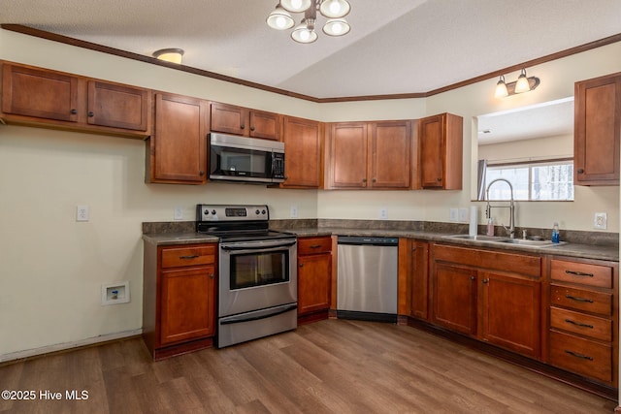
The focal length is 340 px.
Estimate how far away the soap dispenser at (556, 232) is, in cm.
273.6
